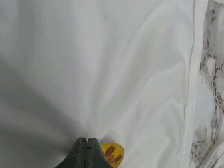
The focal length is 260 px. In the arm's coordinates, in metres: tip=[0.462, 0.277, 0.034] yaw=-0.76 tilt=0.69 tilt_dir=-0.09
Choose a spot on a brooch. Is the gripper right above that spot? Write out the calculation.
Brooch: at (113, 153)
Spot straight below the gripper: (77, 134)
Error right in the image ~ 0.021 m
Error up in the image ~ -0.018 m
Image right, in the arm's axes = (cos(yaw), sin(yaw)) = (cos(-0.76), sin(-0.76)) = (0.725, -0.689)
Image up, in the arm's axes = (-sin(yaw), cos(yaw)) = (0.689, 0.725)
Move = error right * image right + error up * image up = 0.021 * (0.725, -0.689) + (-0.018) * (0.689, 0.725) = (0.003, -0.028) m
New position = tip + move = (0.462, 0.277) + (0.003, -0.028) = (0.465, 0.249) m
Length of the move = sqrt(0.003**2 + (-0.028)**2) = 0.028 m
Lined up (within 0.02 m)? 0.028 >= 0.02, so no
